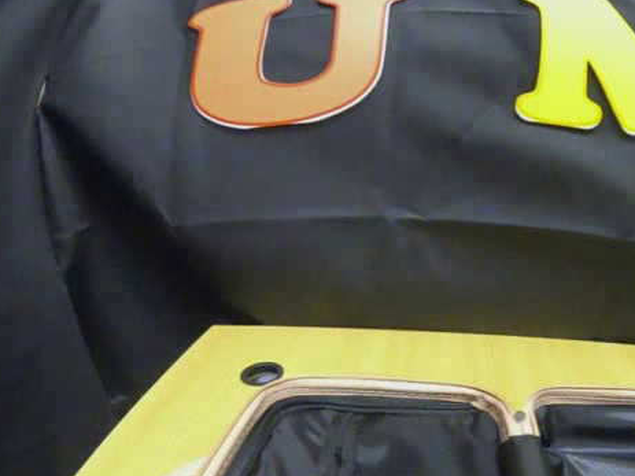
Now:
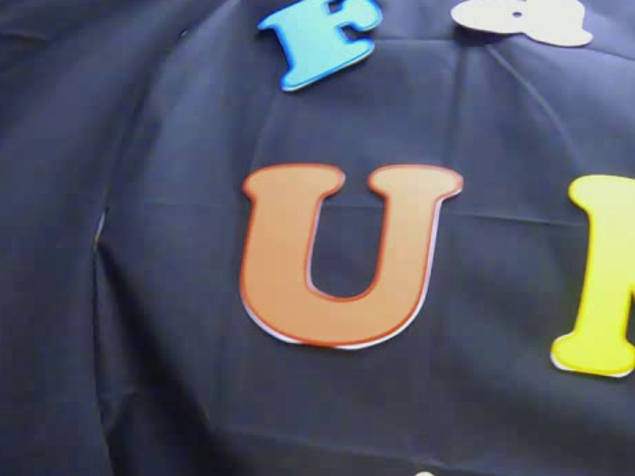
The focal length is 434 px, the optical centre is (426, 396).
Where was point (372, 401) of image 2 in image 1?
[337, 170]
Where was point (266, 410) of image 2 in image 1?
[228, 202]
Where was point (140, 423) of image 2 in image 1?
[99, 257]
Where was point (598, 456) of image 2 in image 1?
[576, 207]
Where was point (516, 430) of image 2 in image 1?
[489, 182]
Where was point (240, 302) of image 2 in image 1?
[192, 107]
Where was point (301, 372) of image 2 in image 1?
[260, 154]
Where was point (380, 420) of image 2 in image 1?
[347, 187]
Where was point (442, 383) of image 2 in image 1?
[407, 143]
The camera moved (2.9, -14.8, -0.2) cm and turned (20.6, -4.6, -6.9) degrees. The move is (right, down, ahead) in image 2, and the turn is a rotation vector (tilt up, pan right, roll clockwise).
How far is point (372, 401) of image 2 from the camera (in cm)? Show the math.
Same point in image 1: (337, 170)
Lens distortion: too large to triangulate
Depth by eye ≈ 55.4 cm
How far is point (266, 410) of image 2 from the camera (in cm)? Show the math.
Same point in image 1: (228, 202)
Lens distortion: too large to triangulate
Depth by eye ≈ 57.5 cm
